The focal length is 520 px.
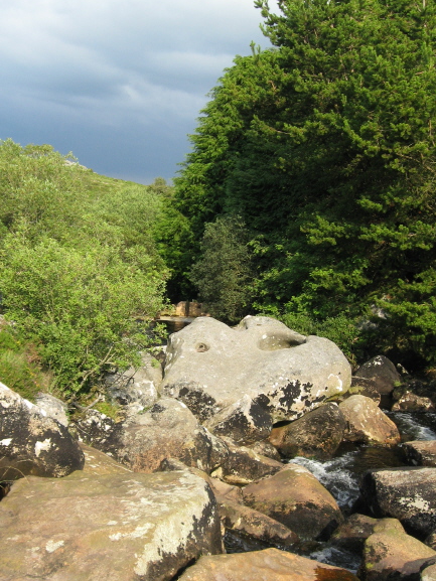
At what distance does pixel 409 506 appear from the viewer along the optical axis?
405 inches

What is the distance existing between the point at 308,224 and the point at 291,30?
12053 mm

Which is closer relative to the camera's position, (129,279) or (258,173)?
(129,279)

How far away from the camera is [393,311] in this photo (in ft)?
74.3

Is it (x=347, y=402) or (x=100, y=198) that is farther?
(x=100, y=198)

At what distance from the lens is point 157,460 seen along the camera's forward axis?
456 inches

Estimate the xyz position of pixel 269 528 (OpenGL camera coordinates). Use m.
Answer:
(0.99, -4.57, -9.88)

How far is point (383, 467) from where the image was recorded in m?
14.5

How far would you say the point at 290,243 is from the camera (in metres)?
31.6

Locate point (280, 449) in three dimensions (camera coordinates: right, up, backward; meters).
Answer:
(1.92, -4.90, -15.93)

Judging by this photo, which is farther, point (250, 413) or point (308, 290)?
point (308, 290)

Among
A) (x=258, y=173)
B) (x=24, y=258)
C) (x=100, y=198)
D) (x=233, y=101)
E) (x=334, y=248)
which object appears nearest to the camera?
(x=24, y=258)

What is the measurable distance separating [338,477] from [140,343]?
6.42 metres

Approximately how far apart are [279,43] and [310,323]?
1836cm

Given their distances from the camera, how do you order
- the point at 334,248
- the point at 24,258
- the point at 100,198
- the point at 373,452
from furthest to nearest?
the point at 100,198 → the point at 334,248 → the point at 373,452 → the point at 24,258

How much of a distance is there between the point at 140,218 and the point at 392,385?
4751cm

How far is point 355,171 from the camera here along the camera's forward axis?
89.2 feet

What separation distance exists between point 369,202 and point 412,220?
233 centimetres

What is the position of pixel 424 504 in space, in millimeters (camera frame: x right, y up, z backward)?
(4033, -4196, -10169)

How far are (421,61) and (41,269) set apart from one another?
68.1 ft

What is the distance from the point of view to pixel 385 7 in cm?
3563

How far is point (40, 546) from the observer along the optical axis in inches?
269

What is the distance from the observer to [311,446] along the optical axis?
1588 cm
